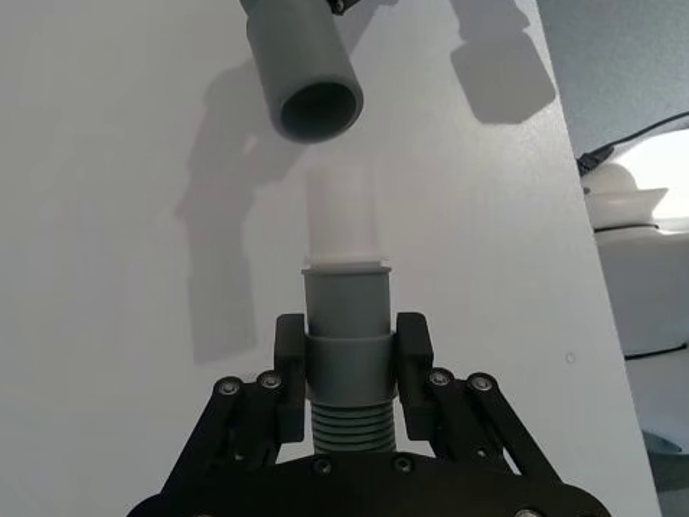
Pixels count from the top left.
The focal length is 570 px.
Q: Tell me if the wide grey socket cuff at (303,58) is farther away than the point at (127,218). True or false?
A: false
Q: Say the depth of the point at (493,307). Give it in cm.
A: 28.1 cm
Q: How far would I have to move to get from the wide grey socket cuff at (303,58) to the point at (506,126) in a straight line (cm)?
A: 16.5 cm
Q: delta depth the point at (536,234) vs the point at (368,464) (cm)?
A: 17.2 cm
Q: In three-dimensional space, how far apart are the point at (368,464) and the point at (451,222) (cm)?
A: 18.8 cm
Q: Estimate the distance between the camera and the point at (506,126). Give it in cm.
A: 29.7 cm
